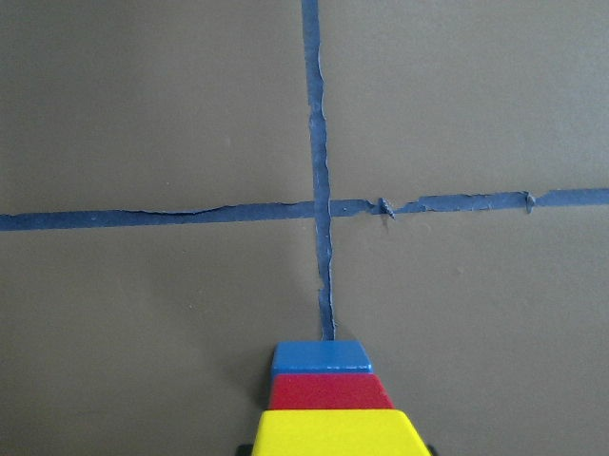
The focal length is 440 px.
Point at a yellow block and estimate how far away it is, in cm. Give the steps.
Location: (288, 432)
Endpoints: (258, 432), (416, 432)
Span in pixels = 416 - 258 = 158 px
True span: about 5.0 cm
Distance from the camera = focal length * true span / span in pixels = 440 * 5.0 / 158 = 13.9 cm
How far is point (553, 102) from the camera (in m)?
0.269
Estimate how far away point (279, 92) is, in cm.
26.4
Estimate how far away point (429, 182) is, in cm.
26.6
